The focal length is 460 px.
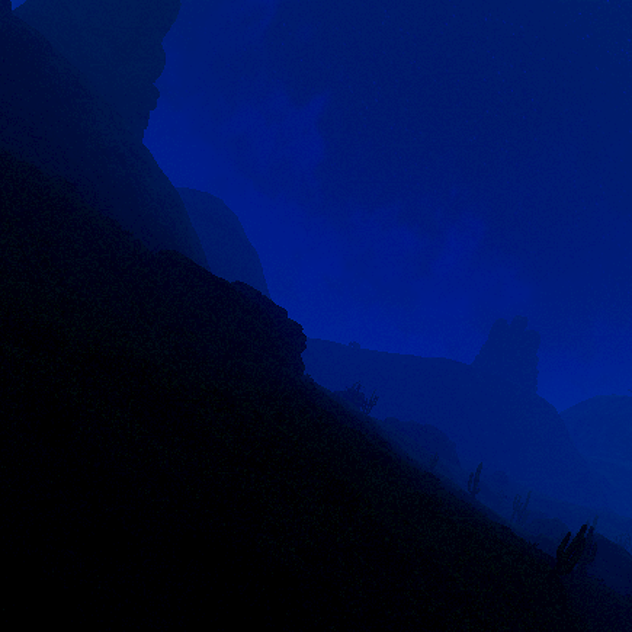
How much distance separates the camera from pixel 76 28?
62.2m

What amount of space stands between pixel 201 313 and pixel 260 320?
8.58 m

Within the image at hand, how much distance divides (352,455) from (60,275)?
17500 mm

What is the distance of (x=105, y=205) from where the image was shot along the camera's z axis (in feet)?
146

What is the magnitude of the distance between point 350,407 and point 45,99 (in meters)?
48.2

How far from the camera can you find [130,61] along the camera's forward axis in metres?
64.4

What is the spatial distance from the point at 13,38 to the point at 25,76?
3.64 m

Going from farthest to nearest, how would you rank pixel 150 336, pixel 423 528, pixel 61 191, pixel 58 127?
pixel 58 127 → pixel 61 191 → pixel 150 336 → pixel 423 528

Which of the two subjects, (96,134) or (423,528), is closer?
(423,528)

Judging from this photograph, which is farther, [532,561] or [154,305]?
[154,305]

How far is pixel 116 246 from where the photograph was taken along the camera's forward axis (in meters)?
32.0

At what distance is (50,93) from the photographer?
46917 millimetres

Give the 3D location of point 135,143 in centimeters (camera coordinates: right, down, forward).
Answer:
(-2243, -2127, 5982)

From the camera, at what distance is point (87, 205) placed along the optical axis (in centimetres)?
3790

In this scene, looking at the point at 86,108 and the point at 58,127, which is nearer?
the point at 58,127

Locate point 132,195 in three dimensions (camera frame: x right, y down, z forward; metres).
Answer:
(-20.22, -13.11, 52.70)

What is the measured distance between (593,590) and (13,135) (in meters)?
53.4

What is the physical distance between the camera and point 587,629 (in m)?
19.9

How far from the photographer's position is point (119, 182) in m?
51.5

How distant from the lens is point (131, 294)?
2727 centimetres

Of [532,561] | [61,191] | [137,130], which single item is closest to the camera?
[532,561]

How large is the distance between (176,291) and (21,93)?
27.5m

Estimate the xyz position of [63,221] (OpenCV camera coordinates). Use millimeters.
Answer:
(-14346, -5251, 27057)
